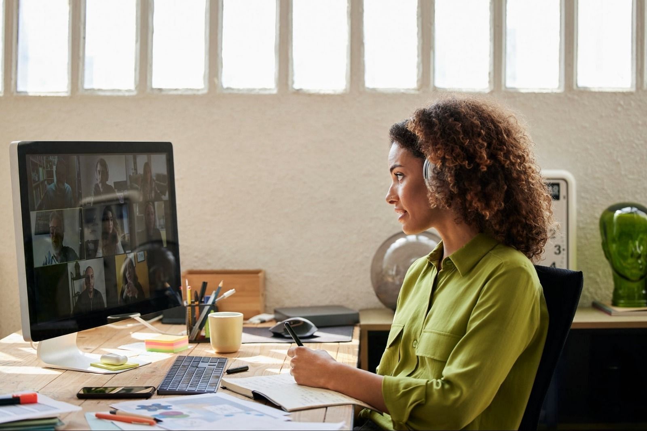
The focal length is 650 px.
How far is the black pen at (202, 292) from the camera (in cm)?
229.1
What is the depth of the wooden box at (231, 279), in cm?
270.3
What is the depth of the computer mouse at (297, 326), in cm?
230.5
